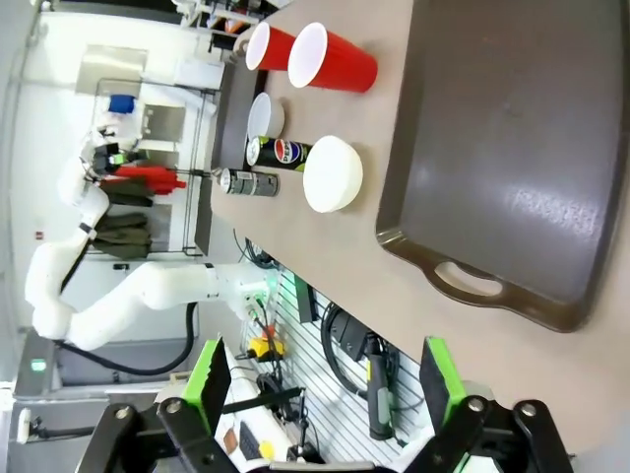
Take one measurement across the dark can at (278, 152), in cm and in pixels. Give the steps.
Actual span ≈ 4.7 cm
Opposite edges: (276, 167), (280, 139)
Apparent span = sqrt((280 - 276)^2 + (167 - 139)^2) = 28 px
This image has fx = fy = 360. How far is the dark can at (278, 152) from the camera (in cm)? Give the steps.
Distance from the camera = focal length * actual span / apparent span = 360 * 4.7 / 28 = 60.4 cm
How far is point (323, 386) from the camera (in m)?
0.847
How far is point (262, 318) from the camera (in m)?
1.054
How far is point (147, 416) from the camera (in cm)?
8.5
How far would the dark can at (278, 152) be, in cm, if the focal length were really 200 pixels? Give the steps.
Distance from the camera = focal length * actual span / apparent span = 200 * 4.7 / 28 = 33.6 cm
